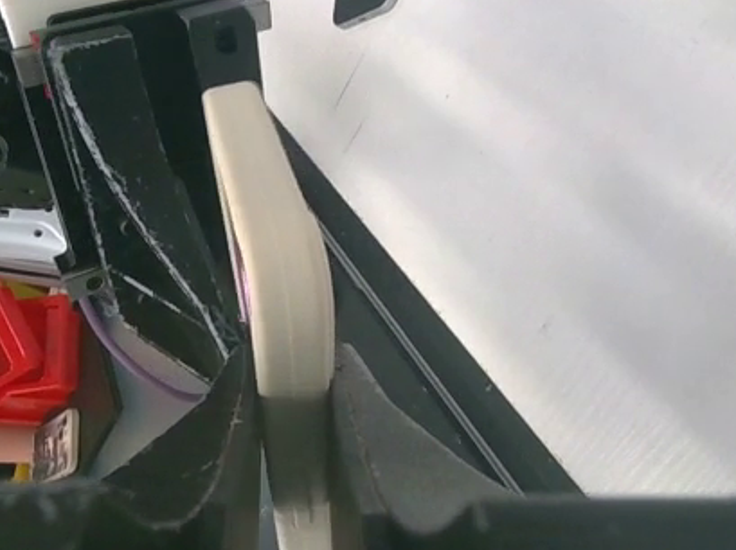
- distance from camera to the spot at (488, 385): 396mm
- distance from camera to the spot at (394, 2): 512mm
- distance from camera to the spot at (202, 78): 196mm
- distance from camera to the spot at (722, 405): 302mm
- distance from camera to the spot at (146, 326): 222mm
- distance from camera to the spot at (657, 119): 345mm
